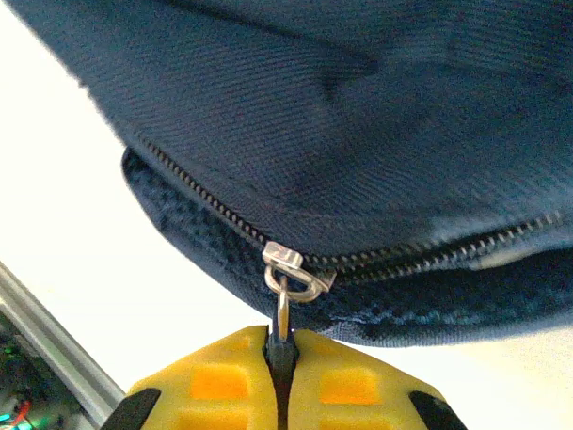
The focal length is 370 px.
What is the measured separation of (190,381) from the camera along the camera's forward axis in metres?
0.066

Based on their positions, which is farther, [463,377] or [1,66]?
[1,66]

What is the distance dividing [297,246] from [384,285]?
0.029 m

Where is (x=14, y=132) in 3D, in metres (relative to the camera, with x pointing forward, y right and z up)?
(0.390, -0.294, 0.090)

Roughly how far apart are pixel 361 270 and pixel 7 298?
17.42 inches

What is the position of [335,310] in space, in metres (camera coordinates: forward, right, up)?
(0.106, 0.014, -0.027)

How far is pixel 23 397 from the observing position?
33.2 centimetres

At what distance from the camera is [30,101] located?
1.214 feet

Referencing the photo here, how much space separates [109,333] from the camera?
0.921 ft

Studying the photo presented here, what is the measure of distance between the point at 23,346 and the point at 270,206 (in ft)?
1.269

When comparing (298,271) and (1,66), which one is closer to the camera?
(298,271)

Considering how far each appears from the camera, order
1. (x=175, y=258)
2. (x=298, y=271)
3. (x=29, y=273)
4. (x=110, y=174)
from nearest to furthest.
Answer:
(x=298, y=271), (x=175, y=258), (x=110, y=174), (x=29, y=273)

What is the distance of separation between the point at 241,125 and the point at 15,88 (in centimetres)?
41.9

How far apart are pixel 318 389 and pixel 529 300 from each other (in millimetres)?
68

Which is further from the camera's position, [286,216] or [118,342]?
[118,342]

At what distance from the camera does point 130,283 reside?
26.8 cm

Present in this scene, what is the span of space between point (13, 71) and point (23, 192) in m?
0.139

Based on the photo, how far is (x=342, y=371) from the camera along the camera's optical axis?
7.1cm

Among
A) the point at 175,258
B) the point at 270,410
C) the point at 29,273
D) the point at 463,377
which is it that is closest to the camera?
the point at 270,410

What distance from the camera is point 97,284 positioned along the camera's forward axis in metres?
0.291

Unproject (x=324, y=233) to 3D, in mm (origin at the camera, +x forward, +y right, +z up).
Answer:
(92, 9, -5)

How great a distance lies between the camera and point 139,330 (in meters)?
0.260

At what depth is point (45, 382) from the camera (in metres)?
0.323
